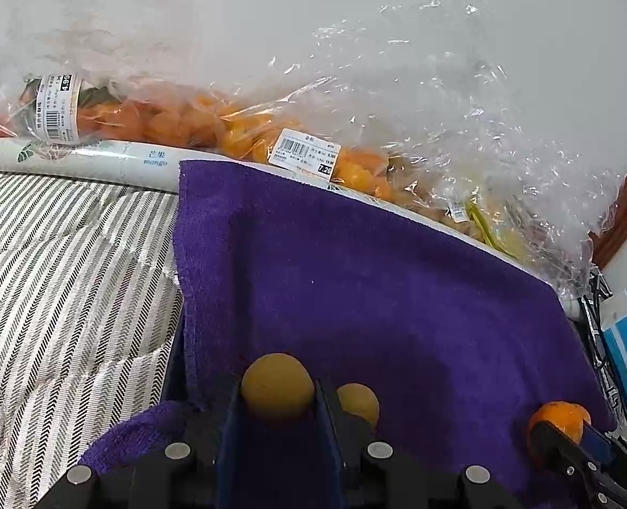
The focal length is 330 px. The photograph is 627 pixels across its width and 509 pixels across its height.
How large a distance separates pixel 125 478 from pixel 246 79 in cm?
30.3

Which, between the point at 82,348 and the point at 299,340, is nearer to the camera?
the point at 82,348

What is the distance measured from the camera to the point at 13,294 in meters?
0.121

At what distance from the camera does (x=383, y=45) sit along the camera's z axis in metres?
0.256

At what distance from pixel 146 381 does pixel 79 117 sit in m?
0.182

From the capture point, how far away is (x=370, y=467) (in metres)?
0.067

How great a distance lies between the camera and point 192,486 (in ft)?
0.191

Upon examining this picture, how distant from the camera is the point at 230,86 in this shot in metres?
0.272

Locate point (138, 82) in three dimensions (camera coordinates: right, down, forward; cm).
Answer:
(-15.2, -16.5, 24.0)

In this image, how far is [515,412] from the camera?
0.595ft

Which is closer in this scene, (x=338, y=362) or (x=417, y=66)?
(x=338, y=362)

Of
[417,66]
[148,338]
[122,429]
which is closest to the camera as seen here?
[122,429]

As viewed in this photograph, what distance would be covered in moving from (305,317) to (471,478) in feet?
0.415

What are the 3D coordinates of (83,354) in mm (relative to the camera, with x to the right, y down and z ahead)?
(-106, 43, 119)

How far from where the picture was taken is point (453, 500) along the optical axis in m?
0.057

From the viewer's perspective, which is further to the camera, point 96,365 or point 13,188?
point 13,188

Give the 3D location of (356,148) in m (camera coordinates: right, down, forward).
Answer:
(0.042, -0.101, 0.300)

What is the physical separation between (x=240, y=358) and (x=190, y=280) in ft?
0.135

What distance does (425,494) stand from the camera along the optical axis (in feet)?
0.181

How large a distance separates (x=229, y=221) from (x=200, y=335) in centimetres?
6.9

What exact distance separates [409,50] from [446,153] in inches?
4.37

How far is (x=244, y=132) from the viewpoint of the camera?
0.278m

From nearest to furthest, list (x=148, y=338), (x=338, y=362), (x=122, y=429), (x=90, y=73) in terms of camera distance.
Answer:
1. (x=122, y=429)
2. (x=148, y=338)
3. (x=338, y=362)
4. (x=90, y=73)
